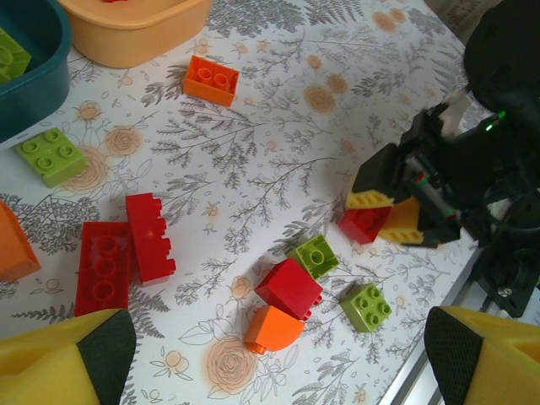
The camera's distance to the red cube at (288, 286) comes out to 0.255 m.
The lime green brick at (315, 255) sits 0.292 m from the camera.
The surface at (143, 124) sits 0.295 m from the camera.
